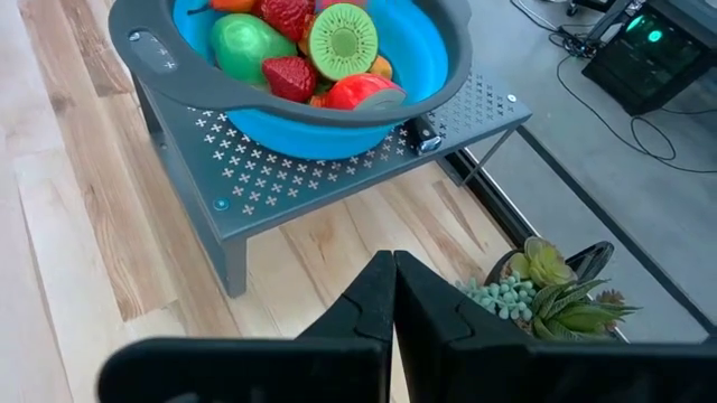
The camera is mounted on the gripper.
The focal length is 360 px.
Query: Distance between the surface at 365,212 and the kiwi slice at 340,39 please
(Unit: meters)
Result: roughly 0.217 meters
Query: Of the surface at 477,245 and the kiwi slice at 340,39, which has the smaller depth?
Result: the kiwi slice at 340,39
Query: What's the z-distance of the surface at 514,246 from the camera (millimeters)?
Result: roughly 447 millimeters
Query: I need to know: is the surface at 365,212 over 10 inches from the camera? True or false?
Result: true
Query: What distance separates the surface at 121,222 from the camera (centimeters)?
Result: roughly 34.6 centimeters
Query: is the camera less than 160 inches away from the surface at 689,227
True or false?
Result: true
